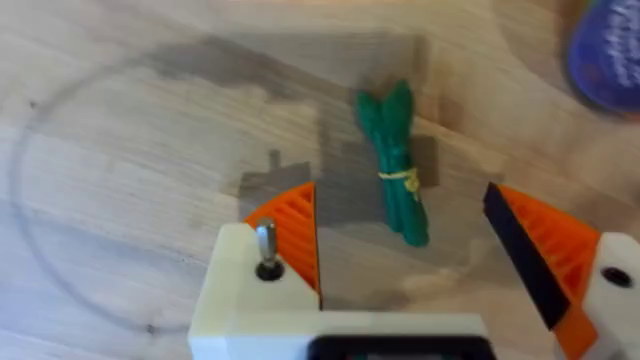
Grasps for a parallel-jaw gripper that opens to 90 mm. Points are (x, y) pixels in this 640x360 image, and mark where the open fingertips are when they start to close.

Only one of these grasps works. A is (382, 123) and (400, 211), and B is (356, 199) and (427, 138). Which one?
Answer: B

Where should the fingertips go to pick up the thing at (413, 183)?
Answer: [[360, 176], [422, 155]]

